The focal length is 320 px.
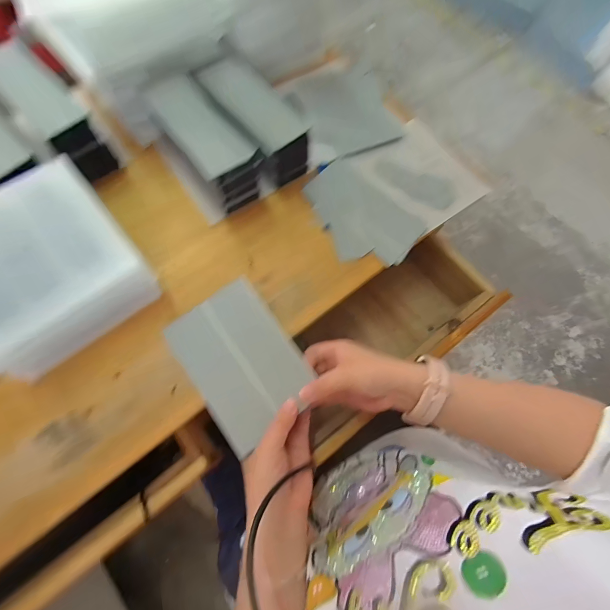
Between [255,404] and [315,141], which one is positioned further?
[315,141]

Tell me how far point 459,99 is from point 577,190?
0.666 metres

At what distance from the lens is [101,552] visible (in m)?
0.382

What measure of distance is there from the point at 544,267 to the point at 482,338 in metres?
0.442

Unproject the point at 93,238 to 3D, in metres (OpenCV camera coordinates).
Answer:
(-0.213, -0.067, 0.321)

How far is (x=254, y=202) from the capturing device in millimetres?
421

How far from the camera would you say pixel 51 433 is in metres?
0.312

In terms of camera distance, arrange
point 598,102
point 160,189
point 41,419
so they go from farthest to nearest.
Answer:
point 598,102, point 160,189, point 41,419

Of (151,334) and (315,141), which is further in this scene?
(315,141)

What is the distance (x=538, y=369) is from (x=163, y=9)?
1463 millimetres

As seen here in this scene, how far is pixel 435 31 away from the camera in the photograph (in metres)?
1.741

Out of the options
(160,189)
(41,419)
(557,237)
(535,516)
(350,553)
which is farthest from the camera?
(557,237)

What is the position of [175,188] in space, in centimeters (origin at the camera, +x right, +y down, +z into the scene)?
(-17.2, -15.5, 42.2)

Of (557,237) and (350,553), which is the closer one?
(350,553)

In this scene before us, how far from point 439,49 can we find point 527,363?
1.757 meters

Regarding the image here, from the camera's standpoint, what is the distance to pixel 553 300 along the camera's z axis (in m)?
1.274

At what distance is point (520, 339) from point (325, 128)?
1175 millimetres

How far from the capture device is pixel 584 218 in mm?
1434

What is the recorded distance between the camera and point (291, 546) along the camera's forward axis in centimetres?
27.7

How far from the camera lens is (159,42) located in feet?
1.219

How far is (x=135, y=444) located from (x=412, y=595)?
0.268 meters

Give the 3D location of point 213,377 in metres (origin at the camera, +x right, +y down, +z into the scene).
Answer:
(-0.093, 0.073, 0.324)

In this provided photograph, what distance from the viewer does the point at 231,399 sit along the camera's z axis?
1.042 feet
